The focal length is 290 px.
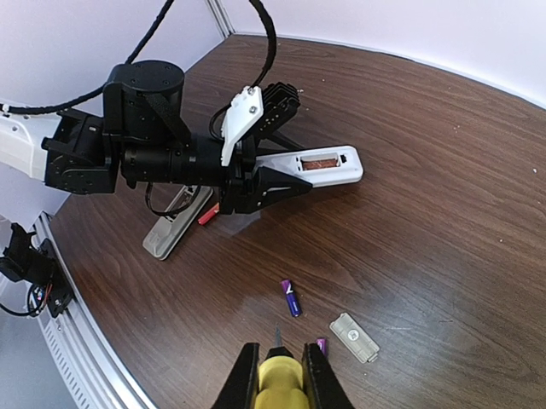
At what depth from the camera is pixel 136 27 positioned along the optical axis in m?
0.565

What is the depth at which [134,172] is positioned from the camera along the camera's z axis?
0.263m

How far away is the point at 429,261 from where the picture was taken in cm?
29.2

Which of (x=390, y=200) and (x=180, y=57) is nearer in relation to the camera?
(x=390, y=200)

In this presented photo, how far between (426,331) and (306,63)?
20.54 inches

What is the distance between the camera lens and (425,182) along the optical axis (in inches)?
13.49

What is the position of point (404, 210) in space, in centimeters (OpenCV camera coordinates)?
(15.7, 0.9, 33.3)

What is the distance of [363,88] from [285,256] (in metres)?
0.323

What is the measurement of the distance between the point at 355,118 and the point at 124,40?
0.572 m

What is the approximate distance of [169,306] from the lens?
1.151 feet

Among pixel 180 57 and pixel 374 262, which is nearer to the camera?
pixel 374 262

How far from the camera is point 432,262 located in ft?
0.951

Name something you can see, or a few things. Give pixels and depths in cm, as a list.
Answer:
- yellow-handled screwdriver (280,379): 6.8 cm

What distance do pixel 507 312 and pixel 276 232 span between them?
0.299m

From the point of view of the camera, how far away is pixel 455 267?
0.279 metres

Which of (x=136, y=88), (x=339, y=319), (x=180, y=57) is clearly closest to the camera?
(x=136, y=88)

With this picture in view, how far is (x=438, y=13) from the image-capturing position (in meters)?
0.380

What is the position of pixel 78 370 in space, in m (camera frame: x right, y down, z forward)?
(-0.310, 0.262, 0.325)
